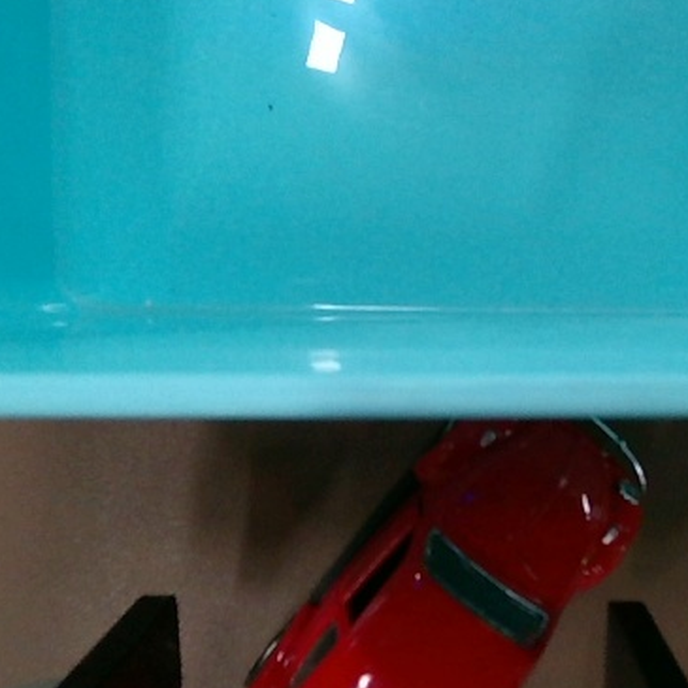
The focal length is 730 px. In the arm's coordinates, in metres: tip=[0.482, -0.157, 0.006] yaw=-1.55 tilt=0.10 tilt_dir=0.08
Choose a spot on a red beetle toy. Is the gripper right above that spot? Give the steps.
Red beetle toy: at (453, 622)
Going straight down, the gripper lands at: (399, 617)
Error right in the picture: about 0.012 m
Error up in the picture: about 0.005 m
Picture right, in the arm's axes = (cos(yaw), sin(yaw)) = (cos(-1.55), sin(-1.55)) = (0.021, -1.000)
Picture up, in the arm's axes = (-sin(yaw), cos(yaw)) = (1.000, 0.021)
Move = error right * picture right + error up * picture up = 0.012 * (0.021, -1.000) + 0.005 * (1.000, 0.021) = (0.005, -0.012) m
New position = tip + move = (0.482, -0.157) + (0.005, -0.012) = (0.487, -0.169) m
Length of the move = sqrt(0.005^2 + (-0.012)^2) = 0.013 m
Lined up (within 0.02 m)? 0.013 < 0.02, so yes
